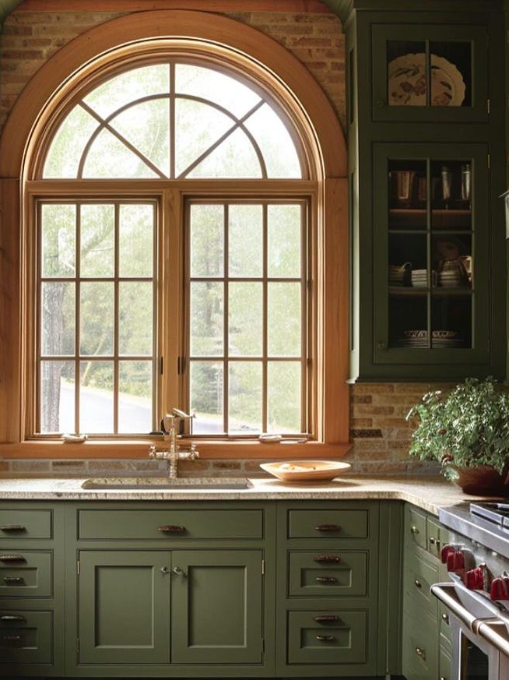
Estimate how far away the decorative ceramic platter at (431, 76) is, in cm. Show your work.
Edges: (387, 82), (465, 82)
Real size ≈ 35.8 cm
Apparent size = 465 - 387 = 78 px
Focal length ≈ 890 px
Distance = focal length · real size / apparent size = 890 · 35.8 / 78 = 408.5 cm
